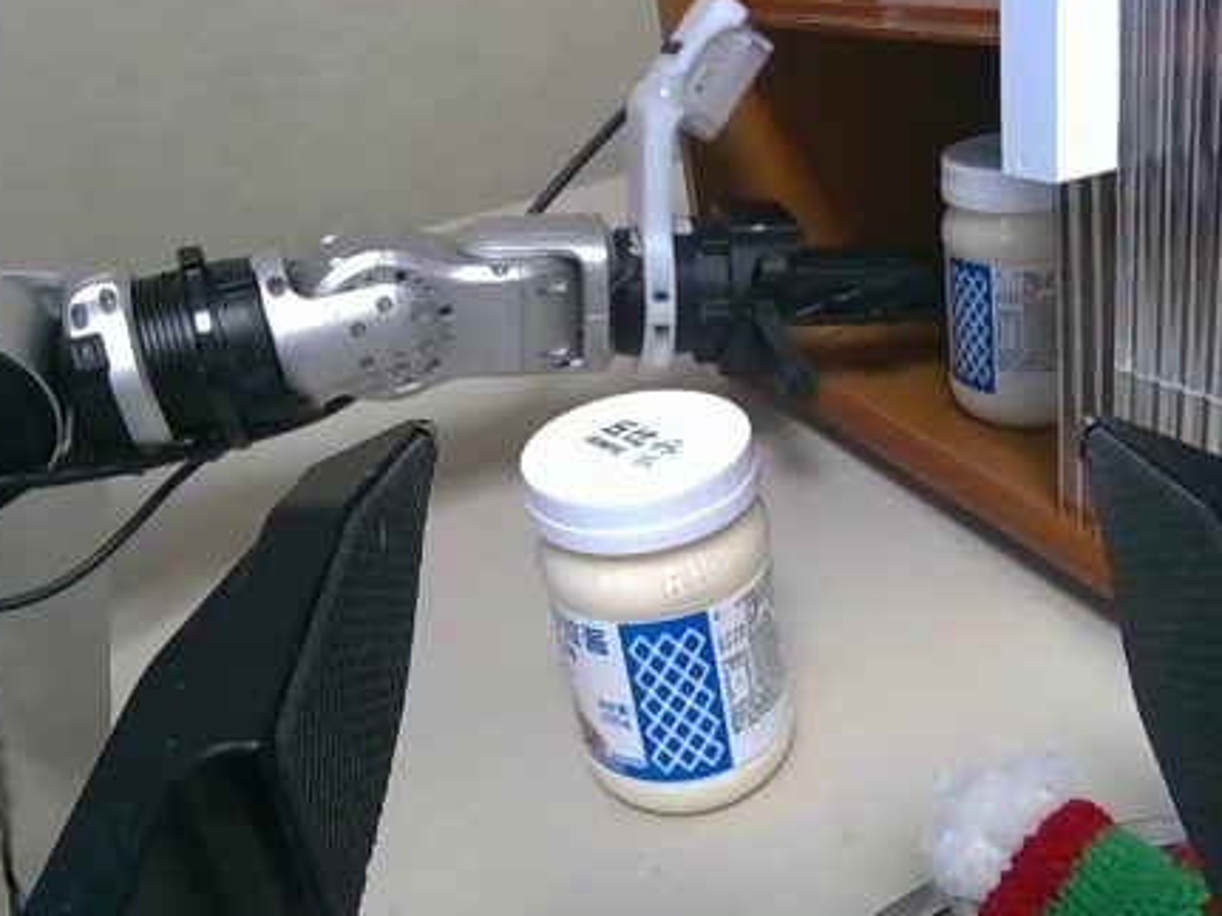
Estimate the white bottle near (642, 480)'s real width, not how big it looks in the image.
My estimate is 5 cm.
